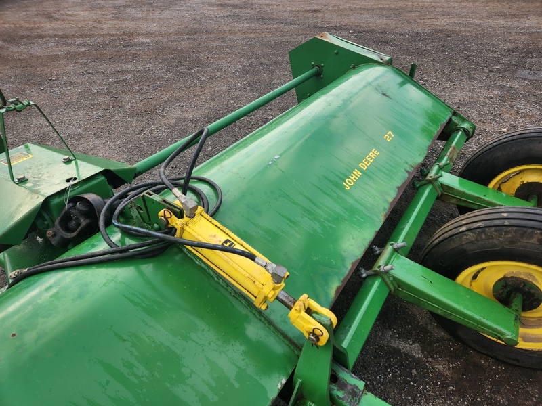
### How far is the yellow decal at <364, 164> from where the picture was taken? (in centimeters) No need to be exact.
187 centimeters

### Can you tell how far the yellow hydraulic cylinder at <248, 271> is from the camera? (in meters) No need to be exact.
1.18 meters

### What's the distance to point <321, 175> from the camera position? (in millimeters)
1750 millimeters

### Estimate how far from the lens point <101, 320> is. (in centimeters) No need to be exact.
124 centimeters

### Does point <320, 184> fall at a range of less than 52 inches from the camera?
no

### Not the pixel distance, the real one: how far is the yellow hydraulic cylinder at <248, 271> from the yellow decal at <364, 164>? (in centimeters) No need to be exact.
90 centimeters

